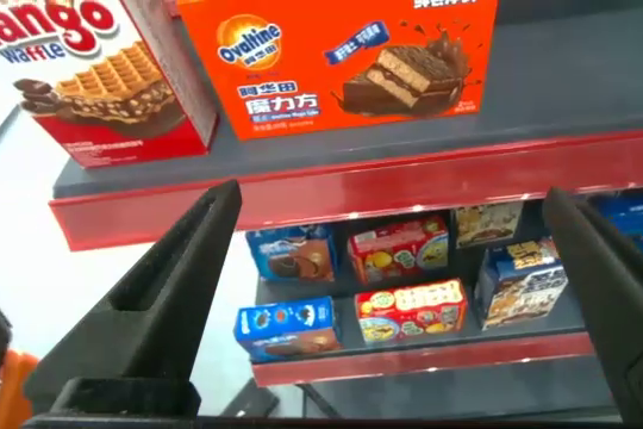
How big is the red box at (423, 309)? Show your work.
Physical size ≈ 15.2 cm
Endpoints: (358, 319), (466, 303)
Apparent size = √((466 - 358)² + (319 - 303)²) = 109 px
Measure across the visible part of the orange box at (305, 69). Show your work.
Physical size ≈ 17.9 cm
Endpoints: (207, 69), (486, 69)
Apparent size = 486 - 207 = 279 px
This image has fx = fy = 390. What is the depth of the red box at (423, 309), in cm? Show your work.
Distance = focal length · physical size / apparent size = 390 · 15.2 / 109 = 54.4 cm
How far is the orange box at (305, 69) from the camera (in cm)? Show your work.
Distance = focal length · physical size / apparent size = 390 · 17.9 / 279 = 25.0 cm
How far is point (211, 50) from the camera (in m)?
0.237
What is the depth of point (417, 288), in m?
0.565
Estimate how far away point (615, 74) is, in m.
0.290
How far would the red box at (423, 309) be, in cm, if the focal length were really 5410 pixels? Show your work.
Distance = focal length · physical size / apparent size = 5410 · 15.2 / 109 = 754.4 cm
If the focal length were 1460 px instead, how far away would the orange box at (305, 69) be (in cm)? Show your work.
Distance = focal length · physical size / apparent size = 1460 · 17.9 / 279 = 93.7 cm
